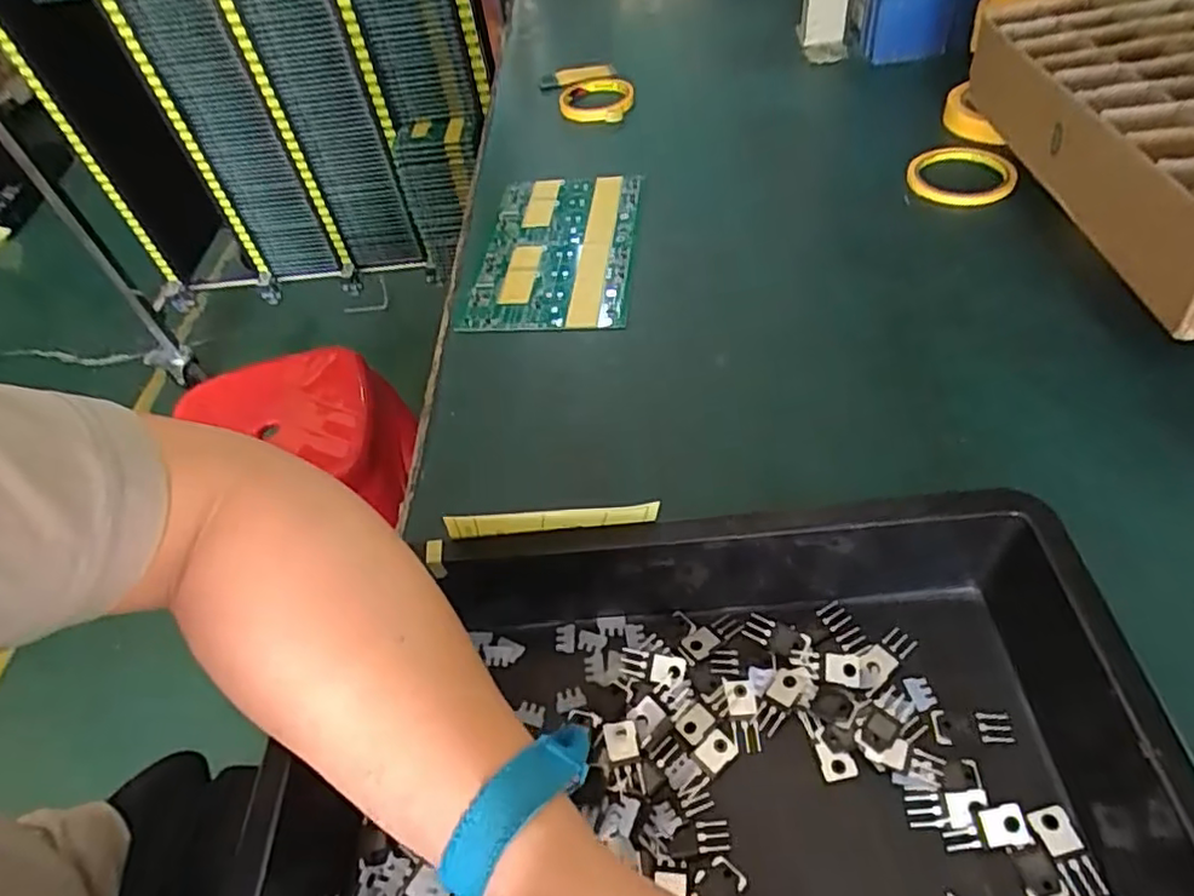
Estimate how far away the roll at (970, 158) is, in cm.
64.7
